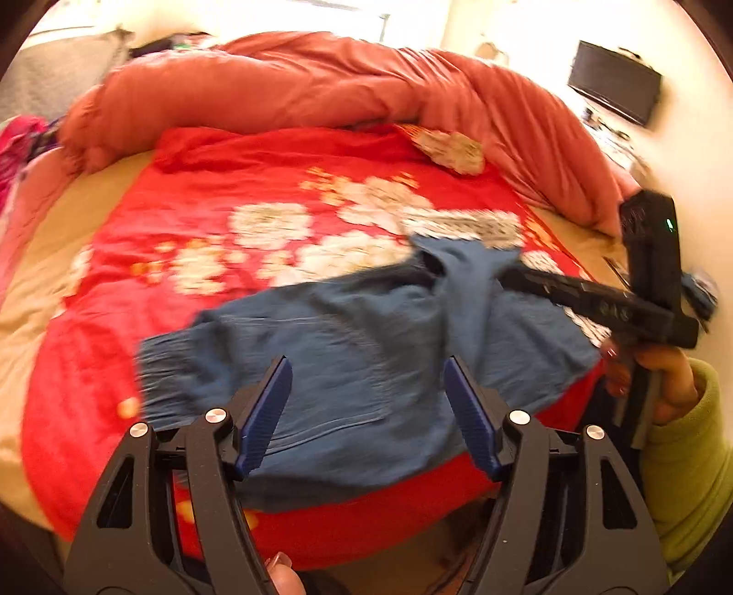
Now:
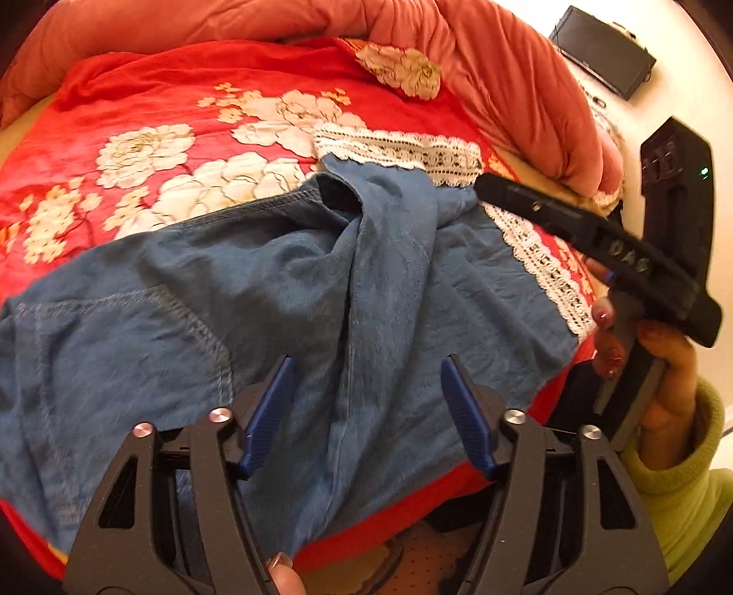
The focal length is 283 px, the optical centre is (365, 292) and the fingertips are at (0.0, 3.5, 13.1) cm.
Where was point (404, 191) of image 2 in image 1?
[468, 257]
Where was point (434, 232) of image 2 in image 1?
[491, 283]
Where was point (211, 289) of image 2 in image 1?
[367, 317]
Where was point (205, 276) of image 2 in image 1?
[363, 309]
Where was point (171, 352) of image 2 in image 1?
[342, 350]
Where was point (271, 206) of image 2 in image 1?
[389, 270]
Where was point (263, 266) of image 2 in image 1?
[395, 303]
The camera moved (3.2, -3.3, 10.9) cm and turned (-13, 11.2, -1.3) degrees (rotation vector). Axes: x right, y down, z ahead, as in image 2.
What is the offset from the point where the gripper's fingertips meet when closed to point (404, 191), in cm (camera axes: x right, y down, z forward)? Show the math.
In image 1: (468, 257)
Lens distortion: too large to triangulate
Depth ≈ 22.0 cm
Right of the camera ≈ 3.2 cm
Down from the camera ≈ -8.3 cm
From the fingertips = (right, down, depth) - fingertips = (3.2, -8.3, 22.0) - (0.0, 3.5, 13.1) = (3.2, -11.8, 8.9) cm
Between the fingers? no
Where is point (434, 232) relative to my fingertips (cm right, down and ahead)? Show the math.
In image 1: (491, 283)
Lens distortion: too large to triangulate
Depth ≈ 20.9 cm
Right of the camera ≈ 5.3 cm
Down from the camera ≈ -4.6 cm
From the fingertips = (right, down, depth) - fingertips = (5.3, -4.6, 20.9) - (0.0, 3.5, 13.1) = (5.3, -8.1, 7.8) cm
Between the fingers? no
